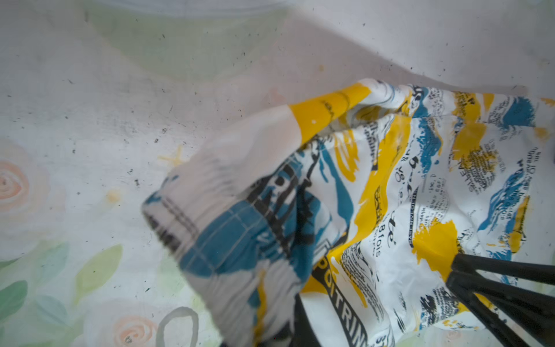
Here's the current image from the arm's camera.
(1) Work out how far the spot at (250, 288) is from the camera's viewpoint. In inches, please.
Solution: 2.5 in
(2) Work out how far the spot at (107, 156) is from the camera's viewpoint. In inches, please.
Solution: 7.0 in
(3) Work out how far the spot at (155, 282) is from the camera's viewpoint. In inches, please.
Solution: 7.9 in
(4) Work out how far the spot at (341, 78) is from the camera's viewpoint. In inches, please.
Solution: 8.6 in
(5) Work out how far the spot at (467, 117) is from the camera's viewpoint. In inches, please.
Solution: 9.6 in
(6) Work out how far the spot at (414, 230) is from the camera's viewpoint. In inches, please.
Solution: 9.3 in
